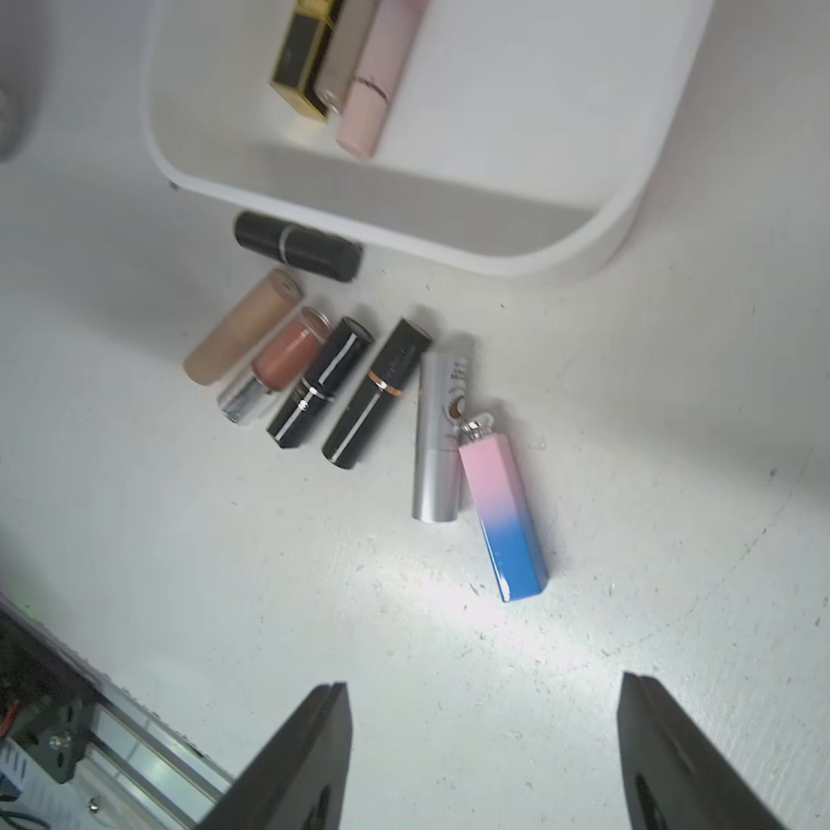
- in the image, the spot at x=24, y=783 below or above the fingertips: below
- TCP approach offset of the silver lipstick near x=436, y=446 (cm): 13.2
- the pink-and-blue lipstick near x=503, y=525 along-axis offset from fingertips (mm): 107
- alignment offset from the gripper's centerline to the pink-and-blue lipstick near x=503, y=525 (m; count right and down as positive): 0.021, 0.040
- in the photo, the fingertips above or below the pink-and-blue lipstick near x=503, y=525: below
